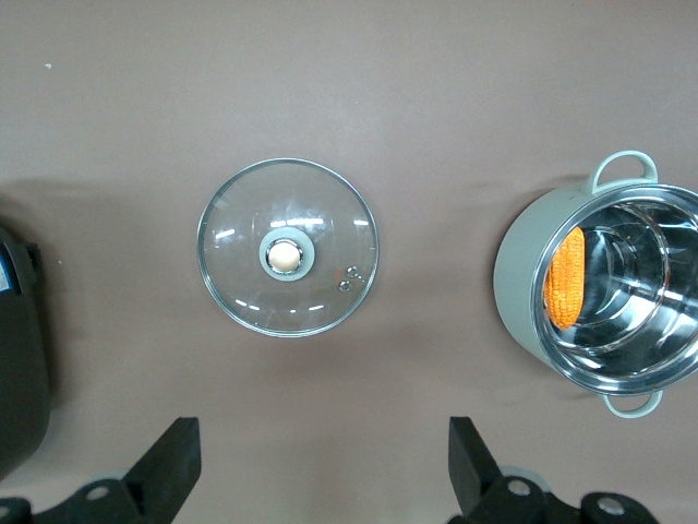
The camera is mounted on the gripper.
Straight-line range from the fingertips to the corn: 428 millimeters.
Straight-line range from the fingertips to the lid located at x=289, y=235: 390 millimeters.
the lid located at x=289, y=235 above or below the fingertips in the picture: Above.
